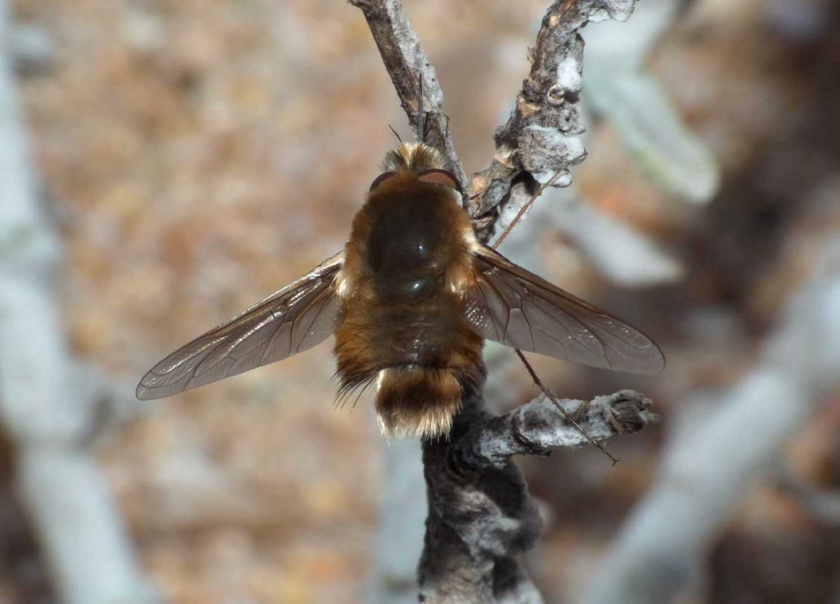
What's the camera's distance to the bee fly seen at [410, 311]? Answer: 59mm
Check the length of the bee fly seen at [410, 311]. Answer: 22mm
